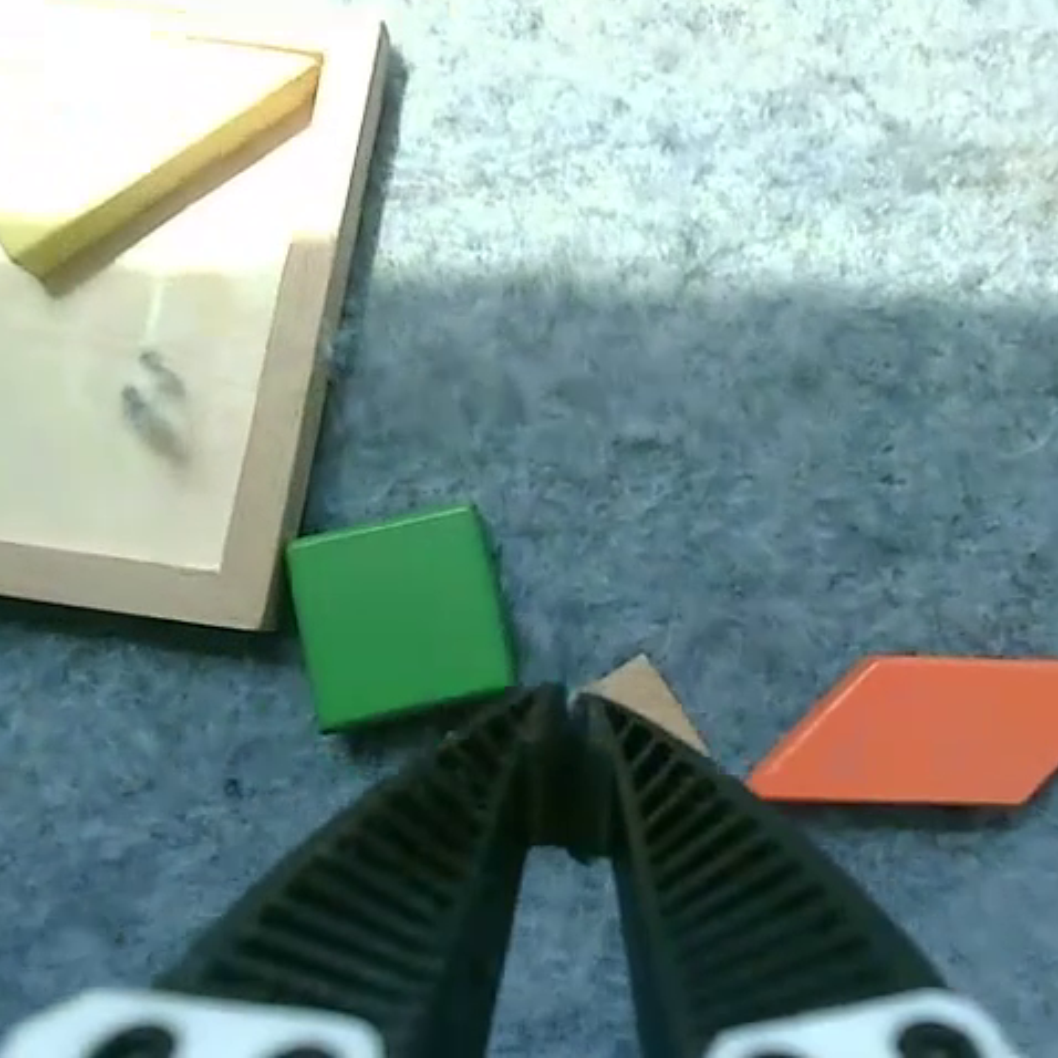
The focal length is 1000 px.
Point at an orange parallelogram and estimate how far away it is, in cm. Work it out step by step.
Pixel: (944, 733)
Opposite edges: (949, 656), (949, 804)
Span in the image = 804 - 656 = 148 px
Physical span ≈ 2.5 cm
Distance from the camera = focal length * physical span / span in the image = 1000 * 2.5 / 148 = 16.9 cm
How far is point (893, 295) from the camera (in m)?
0.192
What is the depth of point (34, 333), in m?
0.190
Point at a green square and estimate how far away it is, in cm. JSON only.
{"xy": [401, 618], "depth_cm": 17.5}
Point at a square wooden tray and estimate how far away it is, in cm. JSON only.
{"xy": [313, 372], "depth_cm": 18.2}
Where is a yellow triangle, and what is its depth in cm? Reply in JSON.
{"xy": [158, 140], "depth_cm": 19.2}
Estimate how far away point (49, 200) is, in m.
0.191
